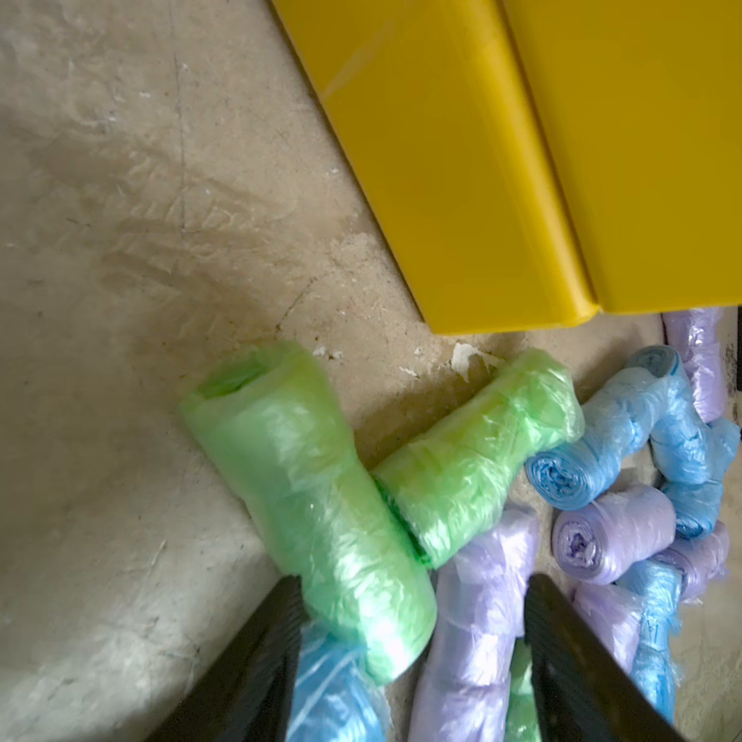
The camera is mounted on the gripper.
(1) How much lateral travel brings the tool tip in line with the lilac roll at pixel x=477, y=610 (millimetres)? Return JSON. Count left as positive.
Solution: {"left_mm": -22}
(2) How much lateral travel brings the tool tip in line with the green roll at pixel x=304, y=490 (millimetres)? Return JSON. Positive means left.
Solution: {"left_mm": 31}
(3) What is the forward (approach-axis) distance from the jaw tips to the green roll at pixel x=304, y=490 (millimetres)? Return JSON.
Solution: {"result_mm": 25}
